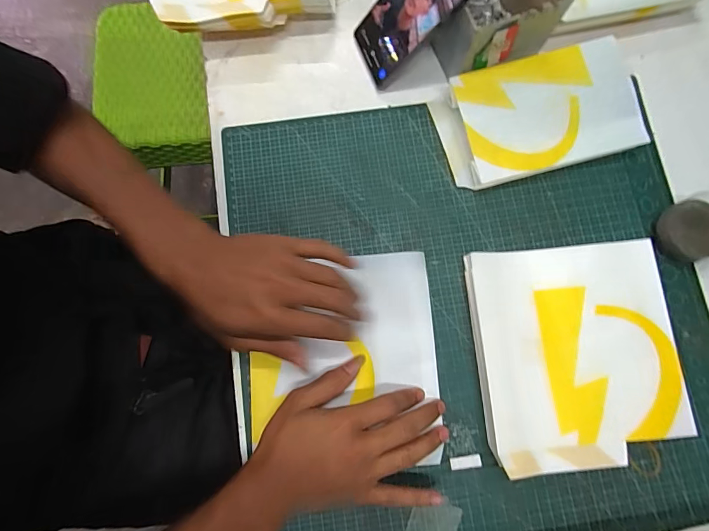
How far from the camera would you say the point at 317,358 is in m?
0.351

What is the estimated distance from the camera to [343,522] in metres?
0.327

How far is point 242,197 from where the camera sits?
0.385 meters

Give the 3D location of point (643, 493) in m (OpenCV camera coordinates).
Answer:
(0.255, 0.201, 0.334)

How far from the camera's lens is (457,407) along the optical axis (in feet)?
1.119

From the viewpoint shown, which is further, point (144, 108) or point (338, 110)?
point (144, 108)

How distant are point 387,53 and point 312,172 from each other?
14.5cm

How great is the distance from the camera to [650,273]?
356 millimetres

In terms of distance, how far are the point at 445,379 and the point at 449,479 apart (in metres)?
0.087

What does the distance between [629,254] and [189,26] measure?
0.487 metres

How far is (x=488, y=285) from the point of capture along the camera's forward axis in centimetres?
34.9

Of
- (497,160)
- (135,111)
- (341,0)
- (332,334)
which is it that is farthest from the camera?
(135,111)

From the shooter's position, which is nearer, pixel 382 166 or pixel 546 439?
pixel 546 439

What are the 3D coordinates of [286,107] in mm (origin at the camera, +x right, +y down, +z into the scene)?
(-73, -170, 406)

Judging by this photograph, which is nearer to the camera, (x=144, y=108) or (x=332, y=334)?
(x=332, y=334)

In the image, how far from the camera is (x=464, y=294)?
1.206 feet

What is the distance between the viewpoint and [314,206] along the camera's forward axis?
1.259ft

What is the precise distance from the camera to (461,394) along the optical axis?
34.4cm

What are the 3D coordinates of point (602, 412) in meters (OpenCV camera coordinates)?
(0.215, 0.128, 0.329)

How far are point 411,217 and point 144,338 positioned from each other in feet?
1.076

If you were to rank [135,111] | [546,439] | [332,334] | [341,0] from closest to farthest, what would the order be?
[332,334]
[546,439]
[341,0]
[135,111]

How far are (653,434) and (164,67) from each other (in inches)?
33.36

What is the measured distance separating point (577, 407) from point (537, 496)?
8.7 cm
